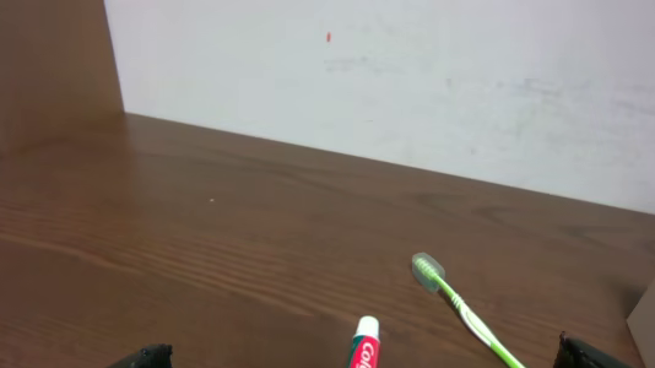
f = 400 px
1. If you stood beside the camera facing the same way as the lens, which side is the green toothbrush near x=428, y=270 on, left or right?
right
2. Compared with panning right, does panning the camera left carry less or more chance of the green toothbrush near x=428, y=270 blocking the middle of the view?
less
